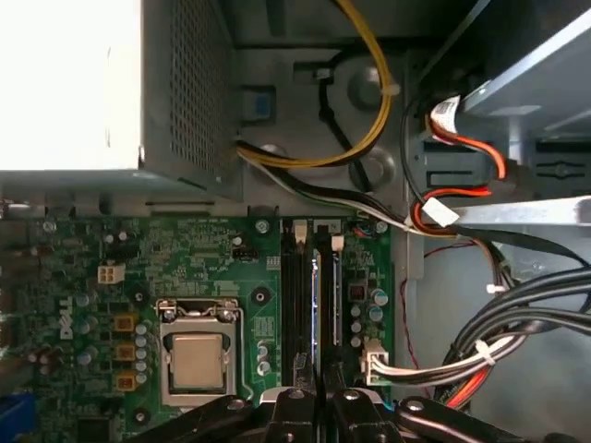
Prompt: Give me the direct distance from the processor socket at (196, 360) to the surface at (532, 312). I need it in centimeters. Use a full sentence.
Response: The Euclidean distance from the processor socket at (196, 360) to the surface at (532, 312) measures 18.0 centimeters.

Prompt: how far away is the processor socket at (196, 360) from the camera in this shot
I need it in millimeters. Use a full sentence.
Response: From where the picture was taken, the processor socket at (196, 360) is about 219 millimeters away.

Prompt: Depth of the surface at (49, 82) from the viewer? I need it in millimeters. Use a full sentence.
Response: The distance between the lens and the surface at (49, 82) is 82 millimeters.

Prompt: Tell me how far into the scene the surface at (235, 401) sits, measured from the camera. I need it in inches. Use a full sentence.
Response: In this image, the depth of the surface at (235, 401) is roughly 4.0 inches.

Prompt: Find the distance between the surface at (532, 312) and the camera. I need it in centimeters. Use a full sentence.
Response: Measured from the camera, the surface at (532, 312) is 16.0 centimeters away.

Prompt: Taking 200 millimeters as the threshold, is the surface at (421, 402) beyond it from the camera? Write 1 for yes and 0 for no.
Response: 0

